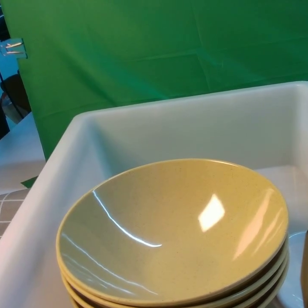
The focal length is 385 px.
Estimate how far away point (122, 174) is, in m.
0.424
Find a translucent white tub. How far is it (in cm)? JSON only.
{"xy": [190, 101], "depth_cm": 63.8}
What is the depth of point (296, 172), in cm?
66.9
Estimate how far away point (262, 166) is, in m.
0.691
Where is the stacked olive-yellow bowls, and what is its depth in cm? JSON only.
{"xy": [172, 227], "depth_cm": 42.2}
